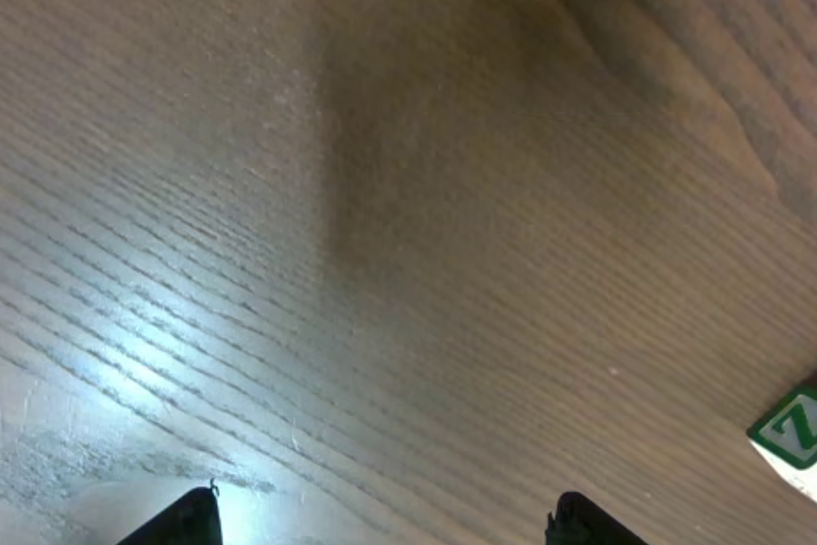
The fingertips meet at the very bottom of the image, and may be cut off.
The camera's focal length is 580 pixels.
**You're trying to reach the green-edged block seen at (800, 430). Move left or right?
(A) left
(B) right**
B

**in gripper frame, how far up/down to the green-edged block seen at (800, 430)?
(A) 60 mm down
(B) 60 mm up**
A

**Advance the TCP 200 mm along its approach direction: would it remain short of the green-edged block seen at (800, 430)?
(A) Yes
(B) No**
B

